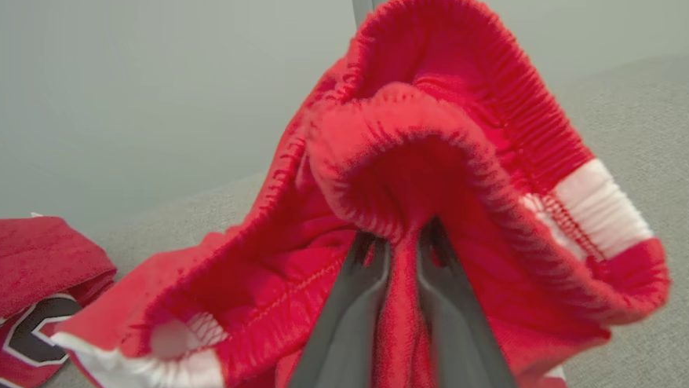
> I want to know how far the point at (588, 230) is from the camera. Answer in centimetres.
8.8
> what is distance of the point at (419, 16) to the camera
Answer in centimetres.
10.3
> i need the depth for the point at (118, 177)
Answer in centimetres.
62.6
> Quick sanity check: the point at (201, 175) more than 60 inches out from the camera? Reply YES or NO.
NO
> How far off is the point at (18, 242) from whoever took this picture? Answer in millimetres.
235
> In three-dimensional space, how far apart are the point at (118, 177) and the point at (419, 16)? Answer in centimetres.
64.3
